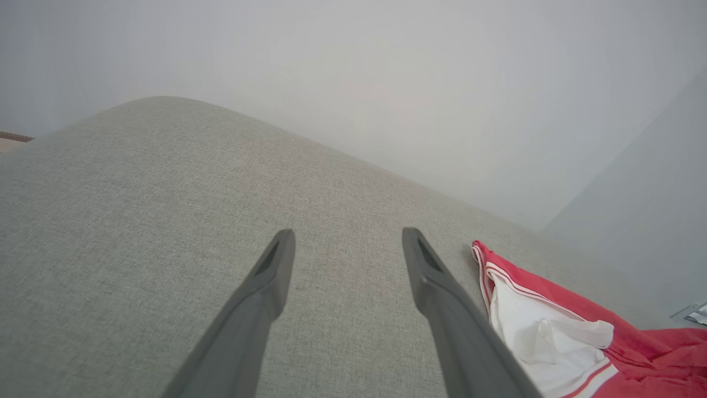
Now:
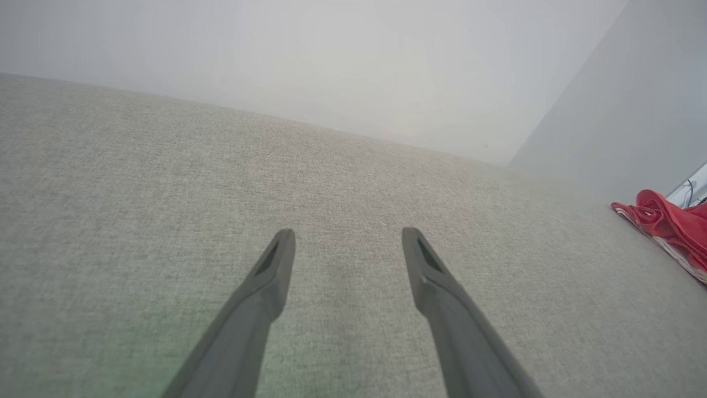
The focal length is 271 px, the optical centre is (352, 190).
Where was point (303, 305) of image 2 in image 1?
[395, 242]
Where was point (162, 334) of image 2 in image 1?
[343, 233]
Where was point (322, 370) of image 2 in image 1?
[401, 265]
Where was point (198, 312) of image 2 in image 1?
[355, 230]
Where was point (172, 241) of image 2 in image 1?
[342, 203]
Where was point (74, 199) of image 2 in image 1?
[301, 176]
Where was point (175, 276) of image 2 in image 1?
[345, 216]
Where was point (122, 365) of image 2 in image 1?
[331, 238]
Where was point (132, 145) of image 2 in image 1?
[316, 157]
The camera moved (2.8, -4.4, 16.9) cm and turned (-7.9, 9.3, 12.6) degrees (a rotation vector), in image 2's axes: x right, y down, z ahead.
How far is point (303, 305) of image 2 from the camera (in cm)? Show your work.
In image 1: (395, 242)
Lens distortion: small
Corrected for the turn = (395, 242) rotated by (7.9, -9.3, -12.6) degrees = (357, 198)
Parallax in y = 198 - 305 = -107 px
Pixels from centre = 198 - 190 = 8 px
Depth = (focal length · move down - pixels from centre · move ahead) / parallax = (271 · (-4.4) - 8 · 16.9) / (-107) = (-1192.4 - 135.2) / (-107) = -1327.6 / (-107) = 12.4 cm
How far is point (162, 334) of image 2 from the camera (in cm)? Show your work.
In image 1: (343, 233)
Lens distortion: small
Corrected for the turn = (343, 233) rotated by (7.9, -9.3, -12.6) degrees = (305, 202)
Parallax in x = 305 - 162 = 143 px
Pixels from centre = 305 - 352 = -47 px
Depth = (focal length · move right - pixels from centre · move ahead) / parallax = (271 · 2.8 - (-47) · 16.9) / 143 = (758.8 - (-794.3)) / 143 = 1553.1 / 143 = 10.9 cm
